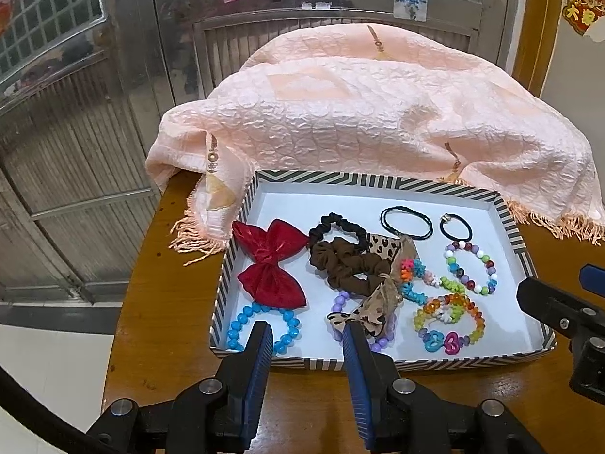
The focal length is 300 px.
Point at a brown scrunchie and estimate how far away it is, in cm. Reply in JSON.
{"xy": [337, 257], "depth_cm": 28.4}
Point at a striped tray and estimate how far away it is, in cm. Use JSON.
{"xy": [299, 198], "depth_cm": 37.6}
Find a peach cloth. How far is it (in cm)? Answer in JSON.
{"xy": [339, 97], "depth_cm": 34.2}
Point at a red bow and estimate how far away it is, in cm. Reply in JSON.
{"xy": [269, 285], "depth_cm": 27.3}
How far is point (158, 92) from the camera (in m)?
0.551
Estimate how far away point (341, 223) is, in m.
0.332
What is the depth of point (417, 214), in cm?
35.6
